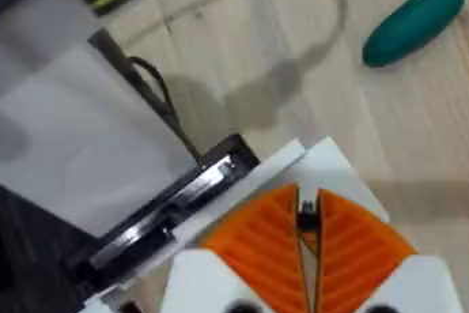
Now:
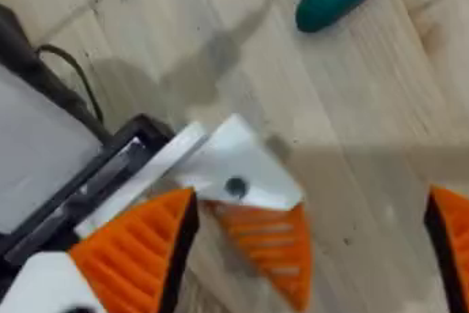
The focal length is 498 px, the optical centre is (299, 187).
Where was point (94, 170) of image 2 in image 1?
[188, 182]
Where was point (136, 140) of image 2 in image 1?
[227, 158]
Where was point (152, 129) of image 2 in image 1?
[245, 148]
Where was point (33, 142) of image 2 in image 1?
[142, 150]
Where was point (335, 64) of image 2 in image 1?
[395, 100]
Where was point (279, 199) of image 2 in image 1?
moved
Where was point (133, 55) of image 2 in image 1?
[200, 73]
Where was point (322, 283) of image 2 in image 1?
out of view
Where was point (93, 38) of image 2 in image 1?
[162, 54]
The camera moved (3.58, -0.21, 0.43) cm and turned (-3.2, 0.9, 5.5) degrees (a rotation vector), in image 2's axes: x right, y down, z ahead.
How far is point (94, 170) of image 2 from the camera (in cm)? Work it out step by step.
In image 1: (188, 182)
Lens distortion: small
Corrected for the turn = (188, 182) rotated by (3.2, -0.9, -5.5) degrees = (178, 165)
Shift in x = 178 - 94 = 84 px
Pixels from centre = 178 - 299 = -121 px
Depth = (focal length · move right - pixels from centre · move ahead) / shift = (498 · 3.58 - (-121) · 0.43) / 84 = (1782.84 - (-52.03)) / 84 = 1834.87 / 84 = 21.8 cm
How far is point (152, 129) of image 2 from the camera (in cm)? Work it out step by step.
In image 1: (245, 148)
Lens distortion: small
Corrected for the turn = (245, 148) rotated by (3.2, -0.9, -5.5) degrees = (232, 126)
Shift in x = 232 - 152 = 80 px
Pixels from centre = 232 - 299 = -67 px
Depth = (focal length · move right - pixels from centre · move ahead) / shift = (498 · 3.58 - (-67) · 0.43) / 80 = (1782.84 - (-28.81)) / 80 = 1811.65 / 80 = 22.6 cm
